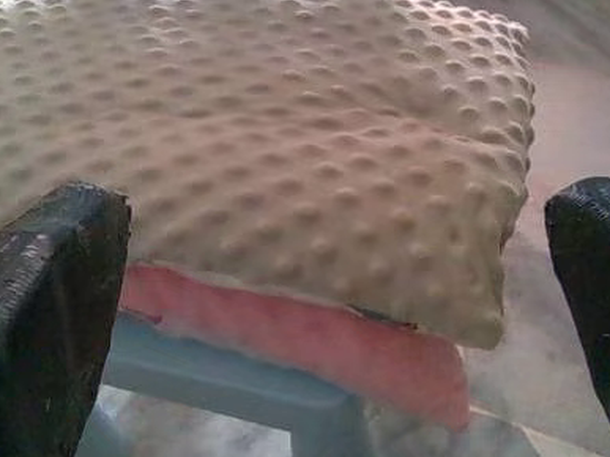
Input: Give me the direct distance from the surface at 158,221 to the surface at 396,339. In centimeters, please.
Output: 12.3 cm
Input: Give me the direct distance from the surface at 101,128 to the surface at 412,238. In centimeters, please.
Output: 17.1 cm
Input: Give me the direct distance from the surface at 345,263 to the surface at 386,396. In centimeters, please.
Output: 8.4 cm
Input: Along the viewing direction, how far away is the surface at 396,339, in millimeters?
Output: 307 mm
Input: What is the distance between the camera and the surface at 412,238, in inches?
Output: 11.4 in
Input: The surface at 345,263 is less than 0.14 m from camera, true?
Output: no
